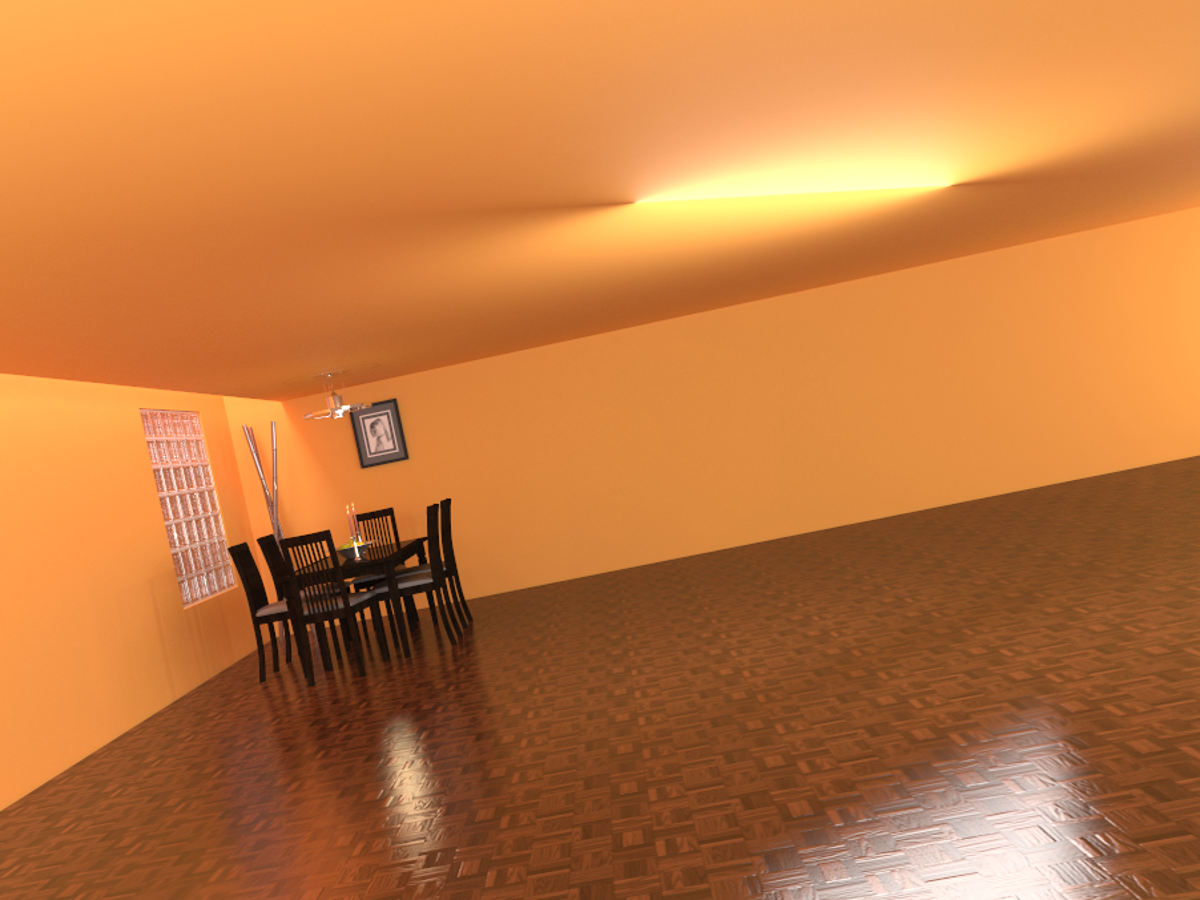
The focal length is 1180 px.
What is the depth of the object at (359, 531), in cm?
737.7
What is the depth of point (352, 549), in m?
7.069
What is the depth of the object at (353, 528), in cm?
683.2
